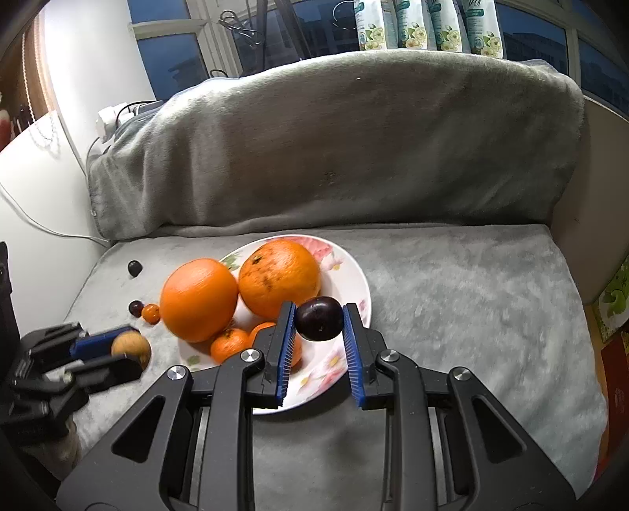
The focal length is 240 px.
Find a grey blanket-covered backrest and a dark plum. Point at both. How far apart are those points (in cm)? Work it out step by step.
Grey blanket-covered backrest: pixel (354, 149), depth ≈ 23.0 cm
Dark plum: pixel (319, 318), depth ≈ 11.3 cm
Offset across the image ≈ 13.9 cm
Depth offset = 23.0 - 11.3 = 11.7 cm
Total distance = √(offset across the image² + depth offset²) = √(13.9² + 11.7²) = 18.2 cm
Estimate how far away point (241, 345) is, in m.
0.17
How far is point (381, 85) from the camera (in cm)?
17.5
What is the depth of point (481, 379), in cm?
13.0
